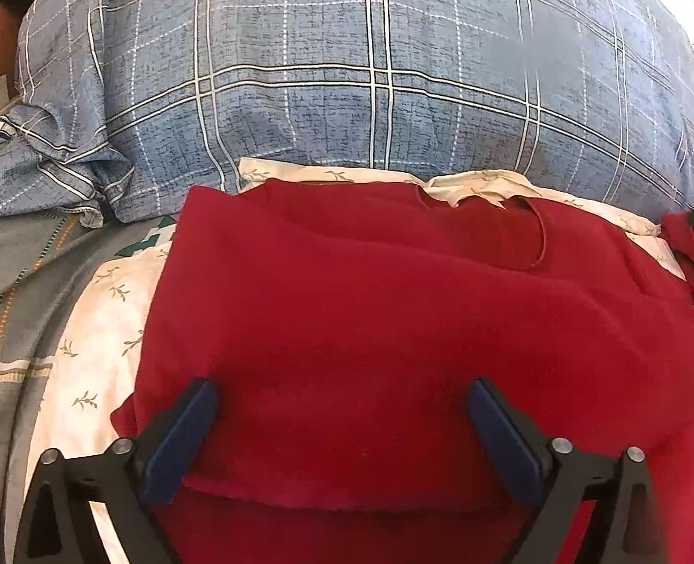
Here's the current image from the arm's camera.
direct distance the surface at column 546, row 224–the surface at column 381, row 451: 20.2 cm
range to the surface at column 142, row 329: 13.8 cm
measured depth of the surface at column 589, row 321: 11.9 cm
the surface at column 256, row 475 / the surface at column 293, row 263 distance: 8.9 cm
